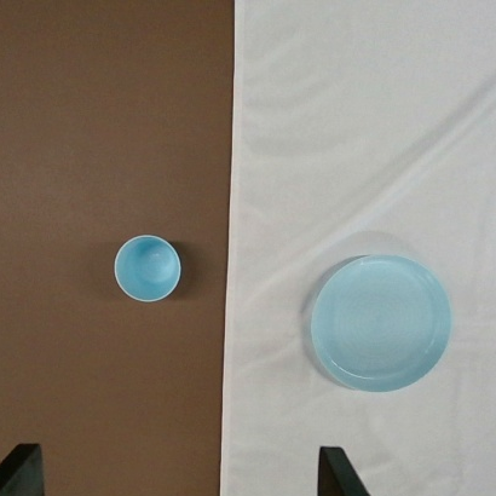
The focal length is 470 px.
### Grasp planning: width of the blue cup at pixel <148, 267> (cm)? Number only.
8.5

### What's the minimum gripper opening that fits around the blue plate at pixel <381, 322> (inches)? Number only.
7.5

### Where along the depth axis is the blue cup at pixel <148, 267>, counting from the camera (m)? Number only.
0.620

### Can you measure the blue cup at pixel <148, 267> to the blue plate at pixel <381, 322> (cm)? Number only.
31.8

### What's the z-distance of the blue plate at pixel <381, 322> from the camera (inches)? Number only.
24.5

